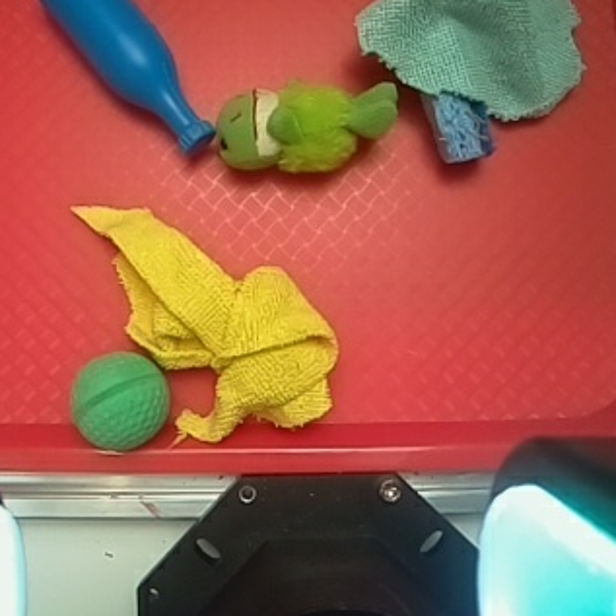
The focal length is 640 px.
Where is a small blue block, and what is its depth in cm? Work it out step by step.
Pixel: (467, 133)
Edges: (449, 93), (472, 159)
Span in the image = sqrt((472 - 449)^2 + (159 - 93)^2) = 70 px
True span ≈ 3.2 cm
Distance = focal length * true span / span in the image = 640 * 3.2 / 70 = 29.3 cm
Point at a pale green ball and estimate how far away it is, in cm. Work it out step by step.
Pixel: (119, 401)
Edges: (121, 352), (121, 451)
Span in the image = 451 - 352 = 99 px
True span ≈ 4.1 cm
Distance = focal length * true span / span in the image = 640 * 4.1 / 99 = 26.5 cm
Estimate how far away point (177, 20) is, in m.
0.317
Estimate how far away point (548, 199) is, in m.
0.299
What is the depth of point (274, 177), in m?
0.305
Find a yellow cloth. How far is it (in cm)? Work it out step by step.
Pixel: (222, 327)
Edges: (136, 343), (282, 270)
Span in the image = sqrt((282 - 136)^2 + (343 - 270)^2) = 163 px
True span ≈ 7.0 cm
Distance = focal length * true span / span in the image = 640 * 7.0 / 163 = 27.5 cm
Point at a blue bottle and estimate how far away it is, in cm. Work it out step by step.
Pixel: (113, 37)
Edges: (97, 72), (154, 26)
Span in the image = sqrt((154 - 97)^2 + (72 - 26)^2) = 73 px
True span ≈ 3.4 cm
Distance = focal length * true span / span in the image = 640 * 3.4 / 73 = 29.8 cm
